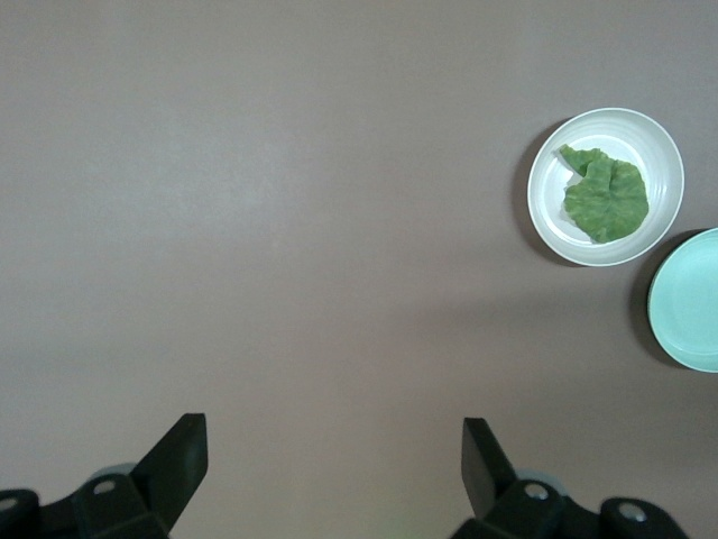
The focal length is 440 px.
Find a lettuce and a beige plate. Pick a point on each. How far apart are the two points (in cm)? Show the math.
Lettuce: at (607, 193), depth ≈ 55.5 cm
Beige plate: at (649, 140), depth ≈ 55.0 cm
Offset in the image plane ≈ 8.4 cm
Depth offset = 55.5 - 55.0 = 0.5 cm
Total distance = √(offset in the image plane² + depth offset²) = √(8.4² + 0.5²) = 8.4 cm
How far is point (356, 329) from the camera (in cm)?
60.2
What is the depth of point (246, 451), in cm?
62.9
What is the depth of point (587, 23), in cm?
54.3
